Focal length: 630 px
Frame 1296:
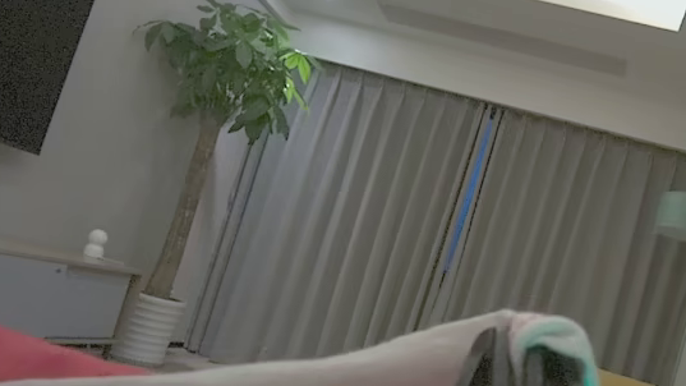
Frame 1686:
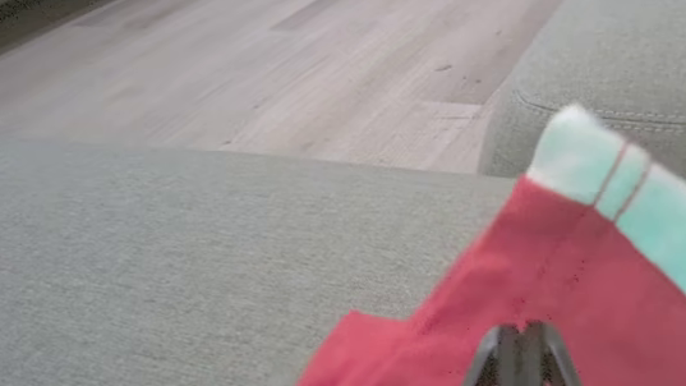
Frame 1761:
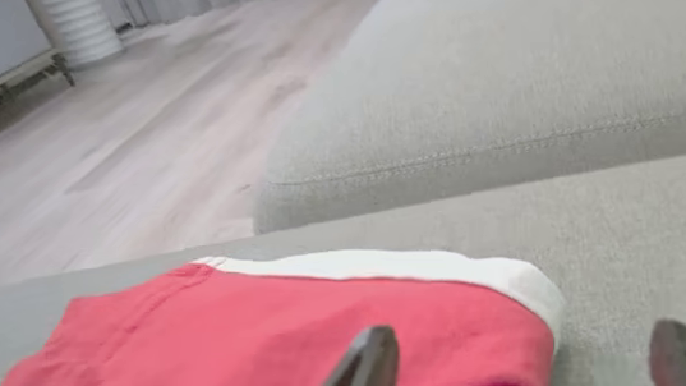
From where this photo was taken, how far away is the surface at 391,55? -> 2.2 ft
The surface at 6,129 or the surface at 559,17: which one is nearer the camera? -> The surface at 559,17
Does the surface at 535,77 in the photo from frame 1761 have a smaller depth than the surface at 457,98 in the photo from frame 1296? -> Yep
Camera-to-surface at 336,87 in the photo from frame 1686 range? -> 4.5 ft
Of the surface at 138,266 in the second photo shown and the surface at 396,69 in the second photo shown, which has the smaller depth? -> The surface at 138,266 in the second photo shown
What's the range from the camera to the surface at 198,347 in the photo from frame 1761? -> 0.7 ft
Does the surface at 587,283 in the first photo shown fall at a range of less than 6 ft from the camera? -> Nope
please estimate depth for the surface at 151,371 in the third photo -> 0.6 ft
